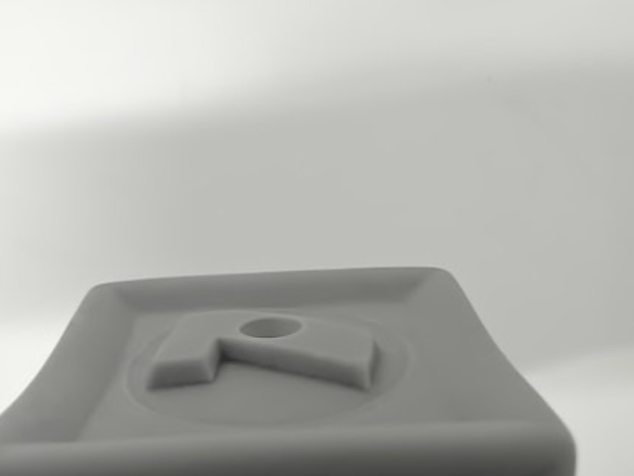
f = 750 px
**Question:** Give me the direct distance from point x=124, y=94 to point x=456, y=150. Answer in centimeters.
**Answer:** 7.4 cm.

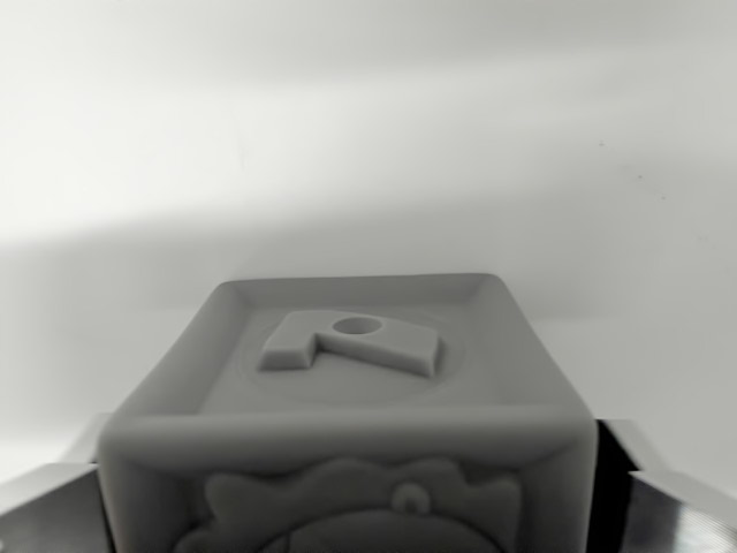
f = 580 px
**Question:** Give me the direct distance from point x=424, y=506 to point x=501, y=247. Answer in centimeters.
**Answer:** 5.6 cm.

